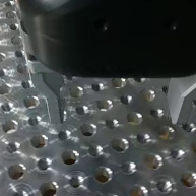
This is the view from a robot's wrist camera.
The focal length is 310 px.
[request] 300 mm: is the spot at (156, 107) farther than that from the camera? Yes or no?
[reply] No.
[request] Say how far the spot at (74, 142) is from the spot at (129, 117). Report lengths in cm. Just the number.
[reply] 4
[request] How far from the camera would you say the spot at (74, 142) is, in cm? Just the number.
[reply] 17
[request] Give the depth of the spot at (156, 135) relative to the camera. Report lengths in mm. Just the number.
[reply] 176
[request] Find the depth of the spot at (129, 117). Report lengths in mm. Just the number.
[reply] 183
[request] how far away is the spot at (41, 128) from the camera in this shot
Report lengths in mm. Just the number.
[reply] 176
